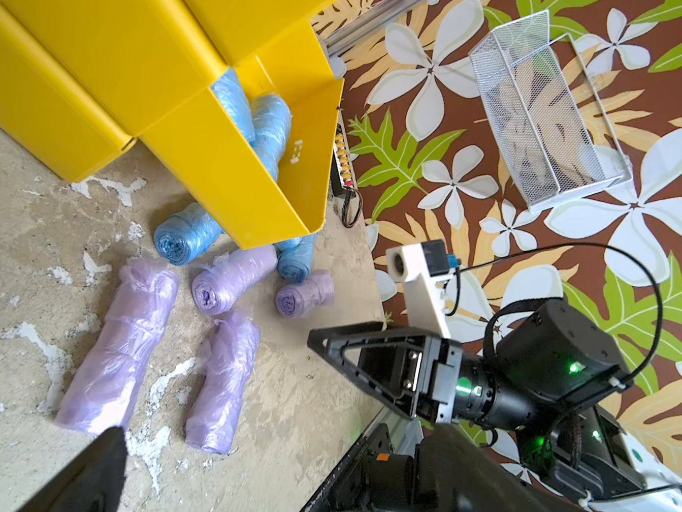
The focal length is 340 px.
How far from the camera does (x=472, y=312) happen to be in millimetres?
734

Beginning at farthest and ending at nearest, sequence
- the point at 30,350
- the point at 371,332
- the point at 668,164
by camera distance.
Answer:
the point at 668,164 → the point at 371,332 → the point at 30,350

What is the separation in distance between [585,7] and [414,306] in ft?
2.107

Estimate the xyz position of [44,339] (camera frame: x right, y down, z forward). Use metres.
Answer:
(-0.176, 0.047, 0.177)

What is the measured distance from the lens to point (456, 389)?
1.013 ft

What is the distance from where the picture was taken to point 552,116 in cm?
67.4

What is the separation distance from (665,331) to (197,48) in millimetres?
759

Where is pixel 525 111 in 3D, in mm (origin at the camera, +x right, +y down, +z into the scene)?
(266, -201, 558)

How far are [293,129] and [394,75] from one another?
0.573 meters

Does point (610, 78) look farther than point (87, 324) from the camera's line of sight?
Yes

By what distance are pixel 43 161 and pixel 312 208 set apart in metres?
0.174

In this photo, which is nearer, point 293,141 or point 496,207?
point 293,141

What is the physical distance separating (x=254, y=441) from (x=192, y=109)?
28.5 centimetres

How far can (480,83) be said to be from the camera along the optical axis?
2.022 feet

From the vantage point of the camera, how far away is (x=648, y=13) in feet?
2.050

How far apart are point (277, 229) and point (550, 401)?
10.24 inches

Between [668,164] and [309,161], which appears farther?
[668,164]

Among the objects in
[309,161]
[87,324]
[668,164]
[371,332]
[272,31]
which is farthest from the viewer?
[668,164]

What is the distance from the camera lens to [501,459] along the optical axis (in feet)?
2.398

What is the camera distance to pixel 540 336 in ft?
0.983

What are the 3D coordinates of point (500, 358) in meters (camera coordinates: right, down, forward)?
(0.133, 0.083, 0.325)

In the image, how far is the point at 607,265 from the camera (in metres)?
0.650

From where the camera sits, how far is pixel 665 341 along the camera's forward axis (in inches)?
24.48
